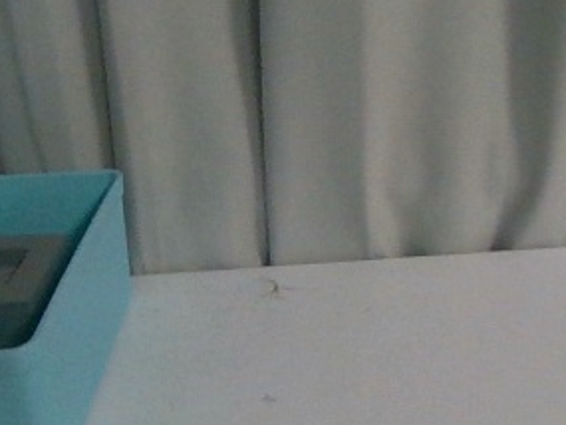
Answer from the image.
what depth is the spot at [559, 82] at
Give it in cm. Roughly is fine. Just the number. 60
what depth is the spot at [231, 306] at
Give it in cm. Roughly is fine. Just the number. 63
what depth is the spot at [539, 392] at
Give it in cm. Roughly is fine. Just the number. 51
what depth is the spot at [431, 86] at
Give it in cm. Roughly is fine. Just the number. 61
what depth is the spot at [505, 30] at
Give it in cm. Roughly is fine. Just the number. 60
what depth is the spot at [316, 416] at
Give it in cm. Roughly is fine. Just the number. 50
